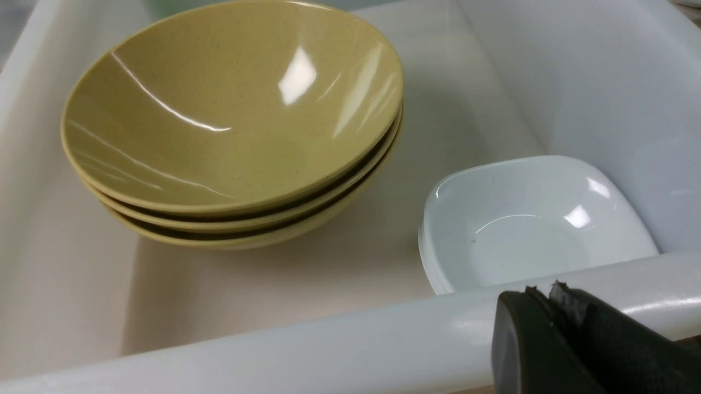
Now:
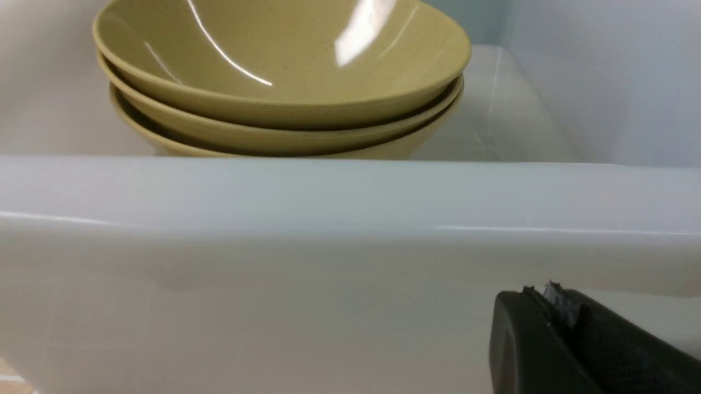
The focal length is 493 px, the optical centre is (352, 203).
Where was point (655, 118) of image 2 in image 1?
[585, 98]
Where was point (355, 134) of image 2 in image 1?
[314, 204]
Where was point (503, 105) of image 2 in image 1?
[455, 73]
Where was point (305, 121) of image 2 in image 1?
[269, 205]
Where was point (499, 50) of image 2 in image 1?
[447, 0]
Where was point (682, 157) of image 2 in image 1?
[608, 139]
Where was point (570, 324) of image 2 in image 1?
on the gripper
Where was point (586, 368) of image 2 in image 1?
on the gripper
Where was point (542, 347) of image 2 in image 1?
on the gripper
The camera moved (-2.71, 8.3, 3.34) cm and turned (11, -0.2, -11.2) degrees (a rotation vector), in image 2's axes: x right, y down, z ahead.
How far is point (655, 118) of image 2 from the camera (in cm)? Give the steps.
In image 1: (585, 98)
Lens distortion: small
Without the rotation = (585, 98) rotated by (-11, 0.2, 11.2) degrees = (591, 240)
Shift in y = 240 − 118 = 122 px
Pixels from centre = 240 − 203 = 37 px
Depth = (focal length × move down − pixels from centre × move ahead) / shift = (493 × 8.3 − 37 × 3.34) / 122 = (4091.9 − 123.58) / 122 = 3968.32 / 122 = 32.5 cm
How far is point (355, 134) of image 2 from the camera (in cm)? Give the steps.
In image 1: (314, 204)
Lens distortion: small
Without the rotation = (314, 204) rotated by (-11, 0.2, 11.2) degrees = (306, 292)
Shift in y = 292 − 134 = 158 px
Pixels from centre = 292 − 203 = 89 px
Depth = (focal length × move down − pixels from centre × move ahead) / shift = (493 × 8.3 − 89 × 3.34) / 158 = (4091.9 − 297.26) / 158 = 3794.64 / 158 = 24.0 cm
